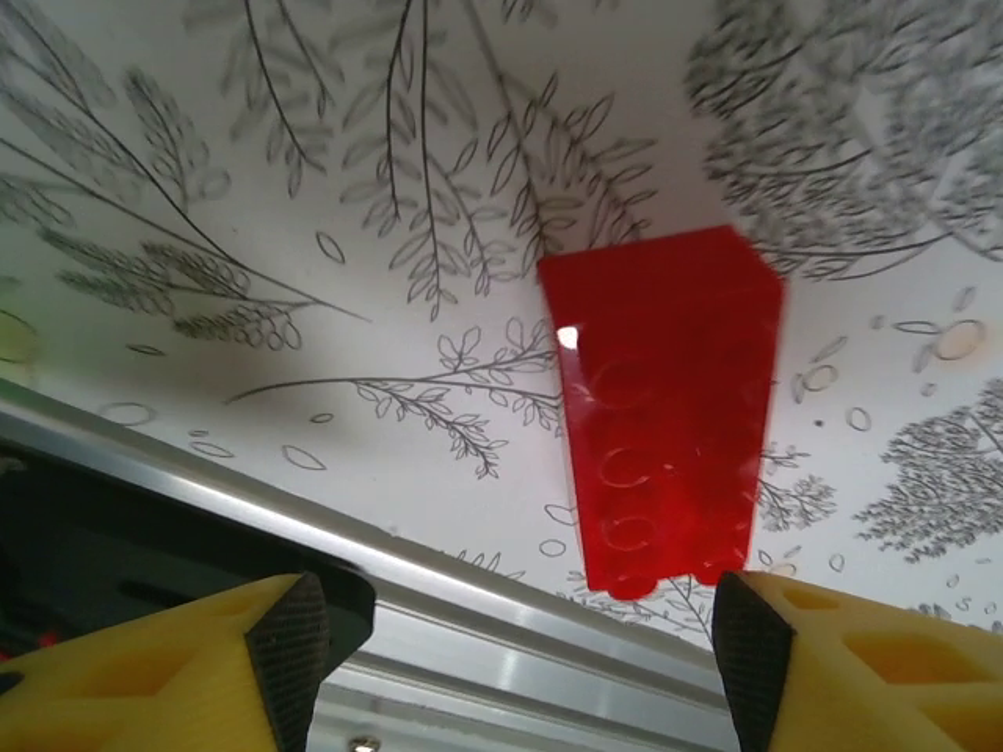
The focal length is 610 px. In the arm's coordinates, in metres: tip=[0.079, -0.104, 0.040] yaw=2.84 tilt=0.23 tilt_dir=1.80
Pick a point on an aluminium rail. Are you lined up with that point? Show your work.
Aluminium rail: pixel (470, 627)
Going straight down, the gripper lands at: (496, 452)
Offset right in the image: about -0.009 m
Offset up in the image: about -0.063 m
Image right, in the arm's axes = (cos(yaw), sin(yaw)) = (cos(2.84), sin(2.84)) = (-0.955, 0.297)
Image up, in the arm's axes = (-sin(yaw), cos(yaw)) = (-0.297, -0.955)
Move = offset right * image right + offset up * image up = -0.009 * (-0.955, 0.297) + (-0.063) * (-0.297, -0.955) = (0.027, 0.057) m
Target = tip + move = (0.079, -0.104) + (0.027, 0.057) = (0.106, -0.047) m
Distance to move = sqrt(0.027^2 + 0.057^2) = 0.063 m
Lined up (within 0.02 m)? 0.063 >= 0.02, so no
